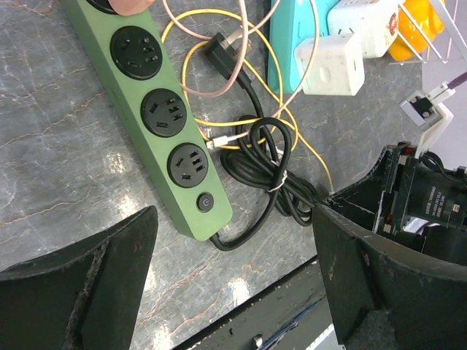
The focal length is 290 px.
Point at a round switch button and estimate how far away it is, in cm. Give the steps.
Location: (205, 202)
Edge pixels: (205, 192), (205, 211)
Apparent span = 211 - 192 = 19 px
Actual span ≈ 1.6 cm
Depth = focal length * actual span / apparent span = 290 * 1.6 / 19 = 24.4 cm
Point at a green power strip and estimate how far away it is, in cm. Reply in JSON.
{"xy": [125, 50], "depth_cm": 19.4}
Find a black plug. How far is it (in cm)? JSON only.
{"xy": [220, 52], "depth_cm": 24.4}
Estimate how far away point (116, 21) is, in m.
0.190
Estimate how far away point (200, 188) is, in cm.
24.0
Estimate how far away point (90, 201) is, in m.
0.214
